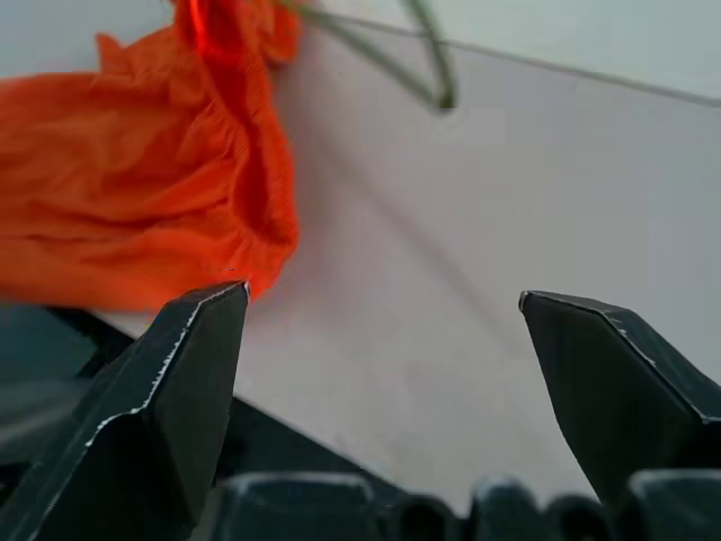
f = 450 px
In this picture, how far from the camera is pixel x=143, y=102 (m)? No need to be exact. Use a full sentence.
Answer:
Pixel x=143, y=102 sits 0.40 m from the camera.
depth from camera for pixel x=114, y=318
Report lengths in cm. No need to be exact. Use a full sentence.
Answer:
Pixel x=114, y=318 lies at roughly 29 cm from the camera.
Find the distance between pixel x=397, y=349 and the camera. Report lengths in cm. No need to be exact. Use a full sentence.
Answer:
The z-distance from the camera to pixel x=397, y=349 is 27 cm.
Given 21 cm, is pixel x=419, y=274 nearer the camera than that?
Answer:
no
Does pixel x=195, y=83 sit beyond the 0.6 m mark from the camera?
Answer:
no
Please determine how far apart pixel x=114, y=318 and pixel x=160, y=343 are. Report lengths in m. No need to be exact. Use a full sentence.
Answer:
The straight-line distance between pixel x=114, y=318 and pixel x=160, y=343 is 0.26 m.
